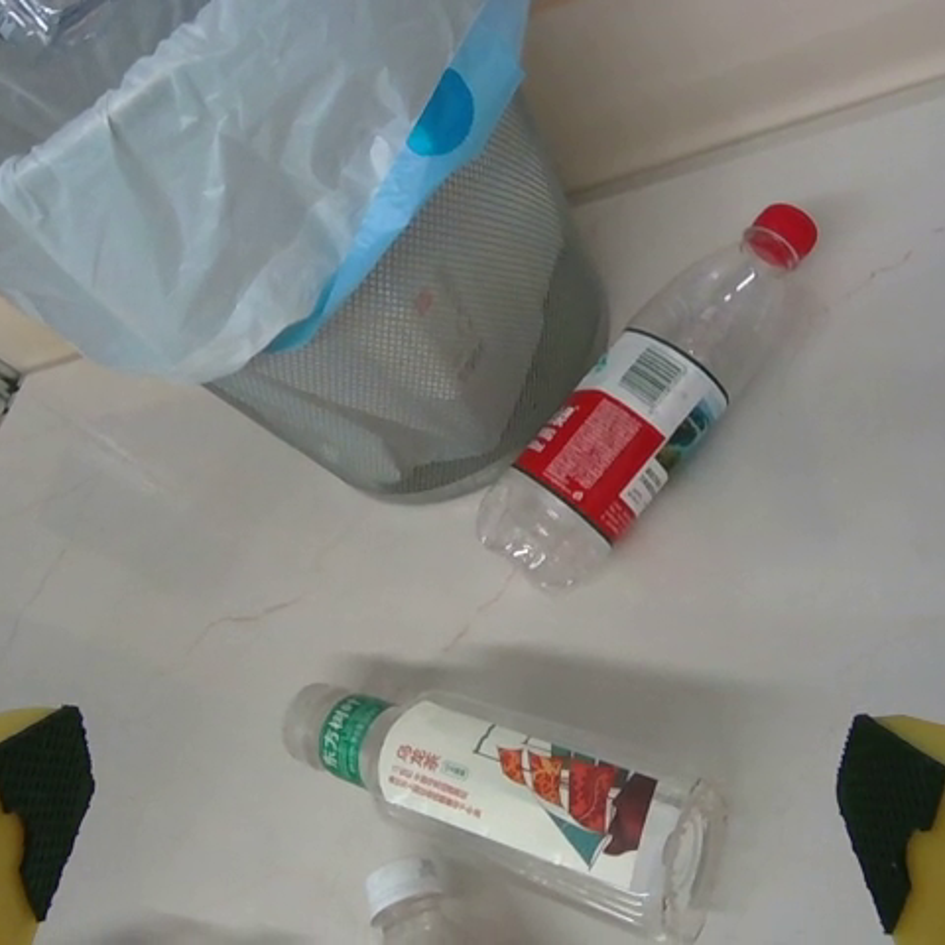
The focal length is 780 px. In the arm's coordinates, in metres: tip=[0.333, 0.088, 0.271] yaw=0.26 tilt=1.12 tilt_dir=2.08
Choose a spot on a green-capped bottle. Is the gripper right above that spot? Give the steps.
Green-capped bottle: pixel (506, 778)
Where the gripper would land: (785, 912)
Error right in the picture ≈ -0.081 m
Error up in the picture ≈ 0.042 m
Picture right, in the arm's axes = (cos(yaw), sin(yaw)) = (cos(0.26), sin(0.26)) = (0.966, 0.257)
Picture up, in the arm's axes = (-sin(yaw), cos(yaw)) = (-0.257, 0.966)
Move = error right * picture right + error up * picture up = -0.081 * (0.966, 0.257) + 0.042 * (-0.257, 0.966) = (-0.089, 0.020) m
Target = tip + move = (0.333, 0.088) + (-0.089, 0.020) = (0.244, 0.108) m
Length of the move = sqrt((-0.089)^2 + 0.020^2) = 0.091 m
Lined up (within 0.02 m)? 0.091 >= 0.02, so no
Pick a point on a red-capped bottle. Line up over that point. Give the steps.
Red-capped bottle: pixel (634, 404)
Where the gripper would land: (785, 912)
Error right in the picture ≈ -0.014 m
Error up in the picture ≈ 0.203 m
Picture right, in the arm's axes = (cos(yaw), sin(yaw)) = (cos(0.26), sin(0.26)) = (0.966, 0.257)
Picture up, in the arm's axes = (-sin(yaw), cos(yaw)) = (-0.257, 0.966)
Move = error right * picture right + error up * picture up = -0.014 * (0.966, 0.257) + 0.203 * (-0.257, 0.966) = (-0.066, 0.193) m
Target = tip + move = (0.333, 0.088) + (-0.066, 0.193) = (0.267, 0.281) m
Length of the move = sqrt((-0.066)^2 + 0.193^2) = 0.204 m
Already lined up (within 0.02 m)? 0.204 >= 0.02, so no
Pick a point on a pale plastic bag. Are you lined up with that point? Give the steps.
Pale plastic bag: pixel (184, 178)
Where the gripper would land: (785, 912)
Error right in the picture ≈ -0.102 m
Error up in the picture ≈ 0.188 m
Picture right, in the arm's axes = (cos(yaw), sin(yaw)) = (cos(0.26), sin(0.26)) = (0.966, 0.257)
Picture up, in the arm's axes = (-sin(yaw), cos(yaw)) = (-0.257, 0.966)
Move = error right * picture right + error up * picture up = -0.102 * (0.966, 0.257) + 0.188 * (-0.257, 0.966) = (-0.147, 0.155) m
Target = tip + move = (0.333, 0.088) + (-0.147, 0.155) = (0.186, 0.243) m
Length of the move = sqrt((-0.147)^2 + 0.155^2) = 0.214 m
Lined up (within 0.02 m)? 0.214 >= 0.02, so no
